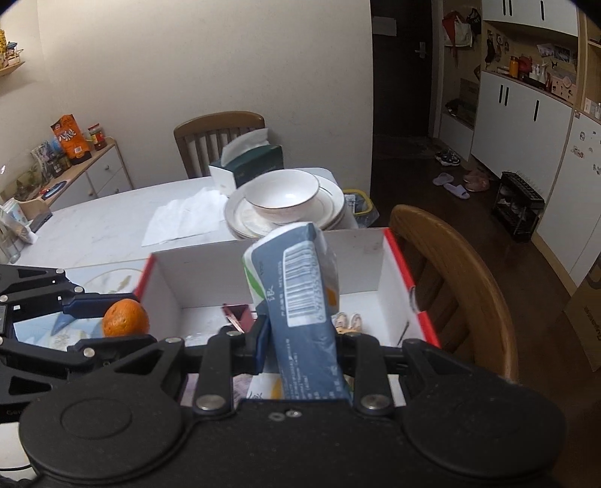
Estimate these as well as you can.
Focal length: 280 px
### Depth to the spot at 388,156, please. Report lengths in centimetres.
234.7 cm

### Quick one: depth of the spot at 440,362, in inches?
3.0 in

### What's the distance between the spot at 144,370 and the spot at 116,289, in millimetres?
425 mm

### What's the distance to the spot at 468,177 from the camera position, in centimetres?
193.2 cm

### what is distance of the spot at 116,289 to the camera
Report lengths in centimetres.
40.9 cm

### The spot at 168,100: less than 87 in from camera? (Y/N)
Y

